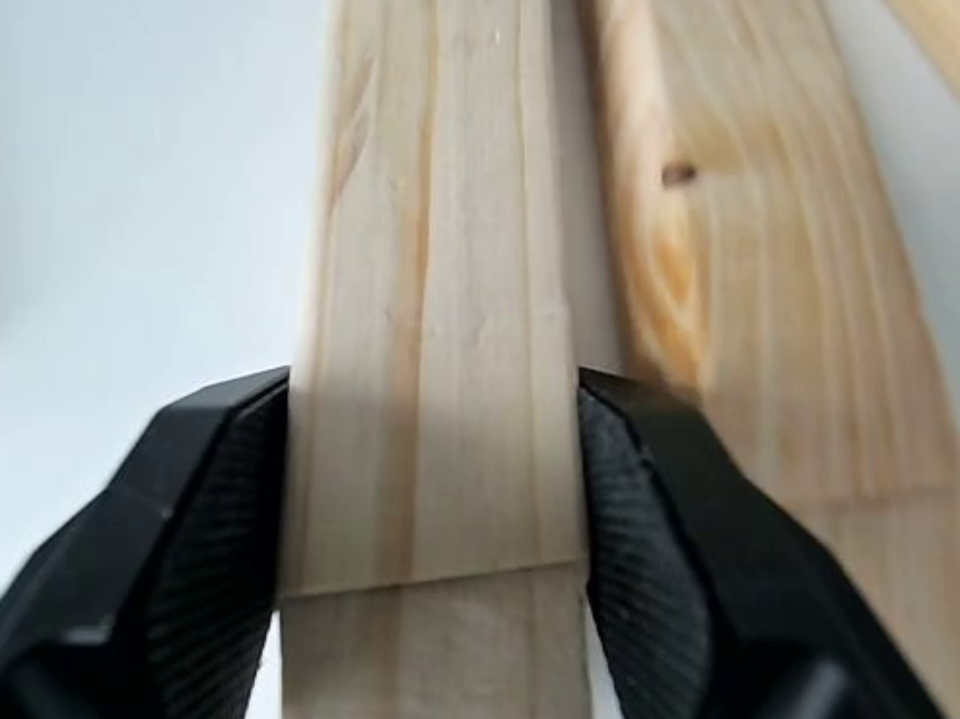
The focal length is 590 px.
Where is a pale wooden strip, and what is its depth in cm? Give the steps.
Position in the image: (449, 669)
Opposite edges: (284, 687), (586, 665)
Size in pixels = sqrt((586 - 284)^2 + (687 - 665)^2) = 303 px
Real size ≈ 3.8 cm
Depth = focal length * real size / size in pixels = 590 * 3.8 / 303 = 7.4 cm
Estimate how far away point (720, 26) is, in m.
0.116
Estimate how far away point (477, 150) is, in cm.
9.7
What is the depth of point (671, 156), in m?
0.105
